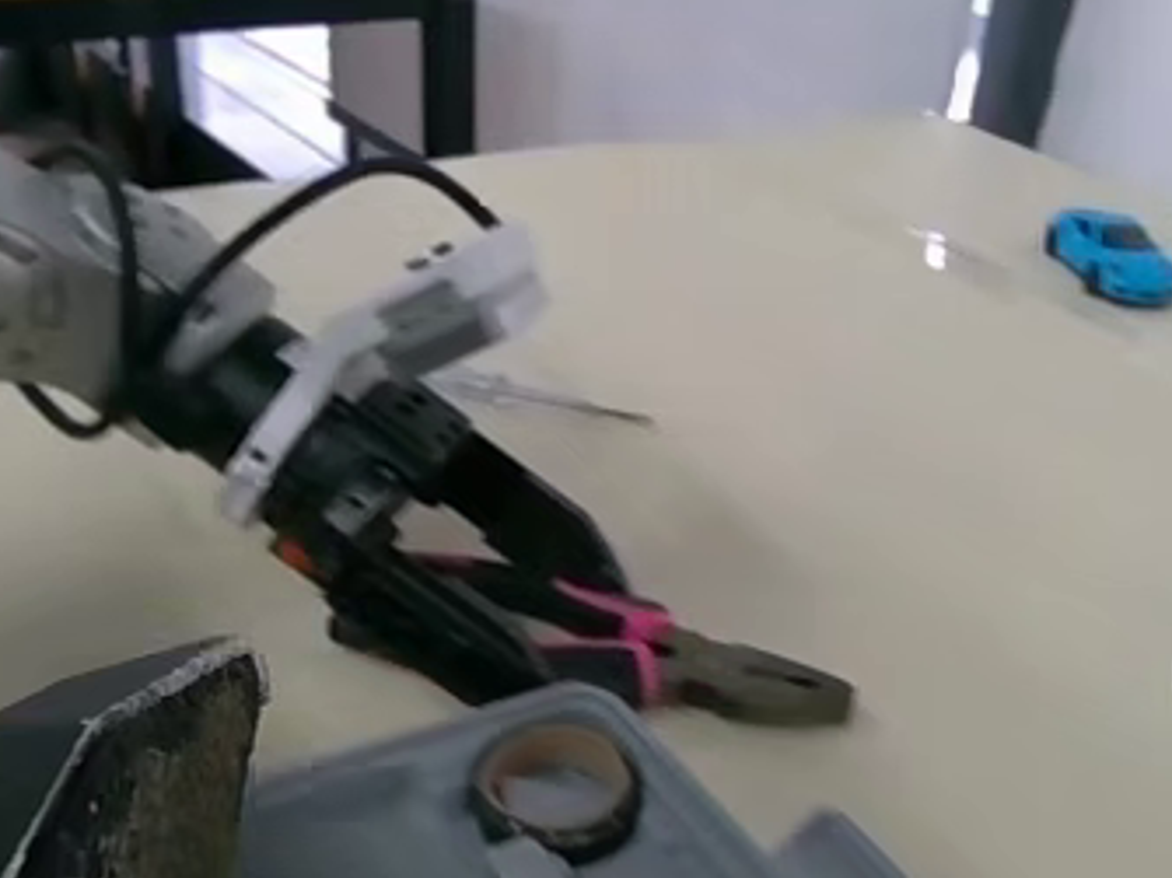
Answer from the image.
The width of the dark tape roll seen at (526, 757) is 4.3 centimetres.
